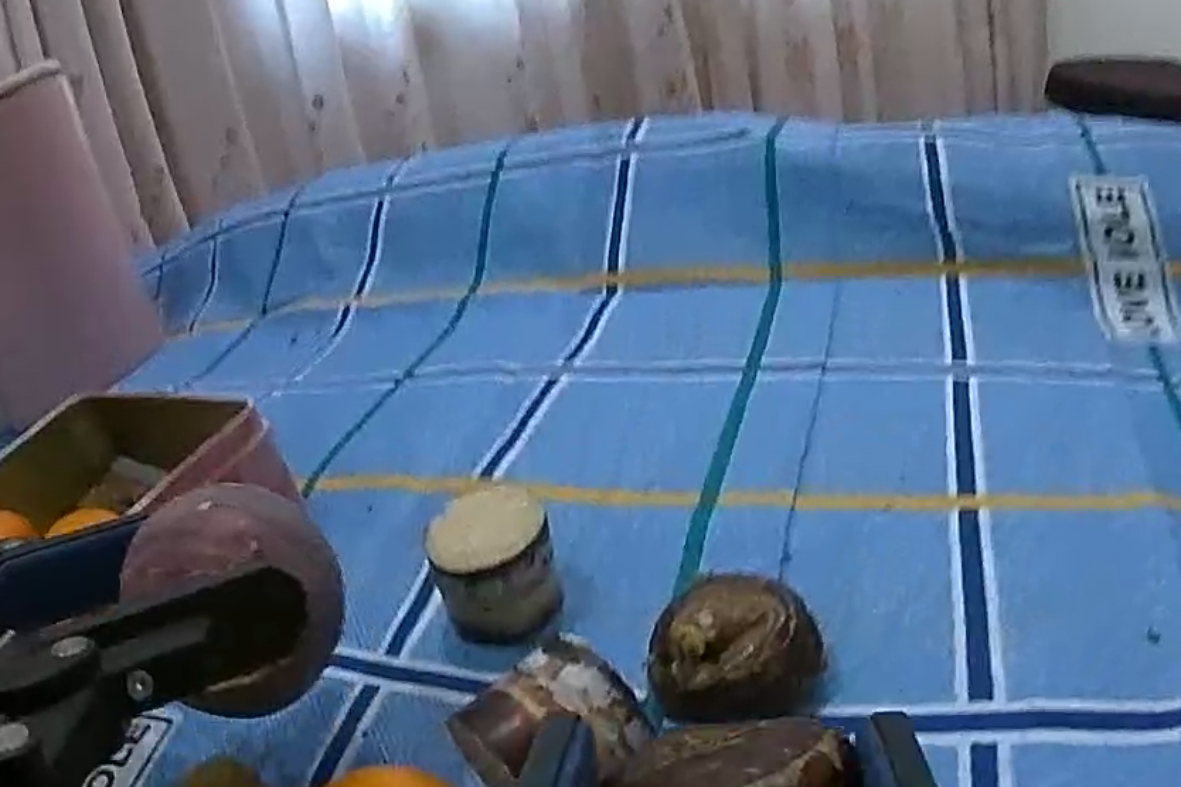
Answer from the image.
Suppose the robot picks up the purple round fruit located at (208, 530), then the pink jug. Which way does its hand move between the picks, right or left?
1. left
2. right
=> 1
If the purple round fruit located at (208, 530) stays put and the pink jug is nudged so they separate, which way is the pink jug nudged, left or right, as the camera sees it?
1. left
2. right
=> 1
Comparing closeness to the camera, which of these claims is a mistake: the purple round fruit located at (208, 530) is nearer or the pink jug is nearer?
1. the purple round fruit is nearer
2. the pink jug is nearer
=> 2
